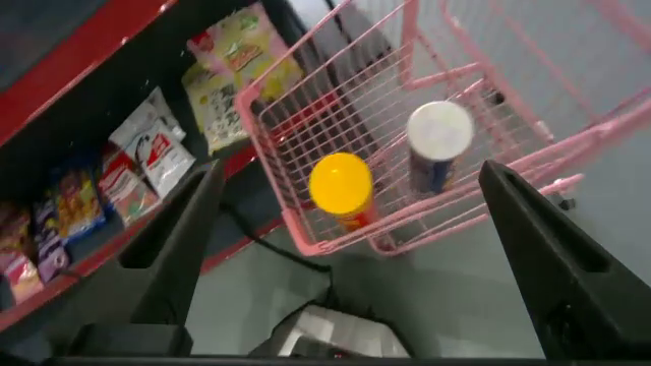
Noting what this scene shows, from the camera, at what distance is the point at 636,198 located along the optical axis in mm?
917

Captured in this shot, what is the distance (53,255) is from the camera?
0.926 metres

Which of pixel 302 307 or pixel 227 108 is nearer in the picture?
pixel 227 108

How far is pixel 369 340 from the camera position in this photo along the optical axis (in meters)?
0.869

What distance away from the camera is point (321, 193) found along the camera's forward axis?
1.184 feet

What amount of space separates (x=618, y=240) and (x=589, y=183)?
168 mm

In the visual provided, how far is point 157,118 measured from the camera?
0.835 metres

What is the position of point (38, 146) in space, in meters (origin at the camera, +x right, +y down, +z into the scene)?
(-0.764, -0.101, 0.890)

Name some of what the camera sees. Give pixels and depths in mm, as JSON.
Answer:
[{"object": "white lid", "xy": [438, 134], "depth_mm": 353}, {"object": "yellow lid", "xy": [341, 183], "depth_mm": 359}]

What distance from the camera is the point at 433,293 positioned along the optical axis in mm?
997

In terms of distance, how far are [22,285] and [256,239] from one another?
67.4 cm

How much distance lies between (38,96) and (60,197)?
63.3cm

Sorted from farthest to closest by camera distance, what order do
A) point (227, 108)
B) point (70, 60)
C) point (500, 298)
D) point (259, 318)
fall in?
1. point (259, 318)
2. point (500, 298)
3. point (227, 108)
4. point (70, 60)

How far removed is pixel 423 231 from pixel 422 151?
2.309ft

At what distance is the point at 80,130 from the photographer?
91.0 cm

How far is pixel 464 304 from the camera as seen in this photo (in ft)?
3.170

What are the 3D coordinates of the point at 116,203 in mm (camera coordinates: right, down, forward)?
(-537, 50, 864)

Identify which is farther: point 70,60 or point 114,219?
point 114,219
